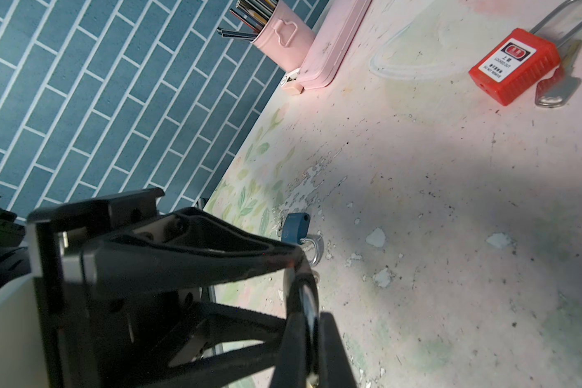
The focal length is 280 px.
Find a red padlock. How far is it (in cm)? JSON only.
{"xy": [523, 58], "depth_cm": 21.0}
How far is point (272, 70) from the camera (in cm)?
71.6
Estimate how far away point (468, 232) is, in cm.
20.6
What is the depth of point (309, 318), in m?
0.104
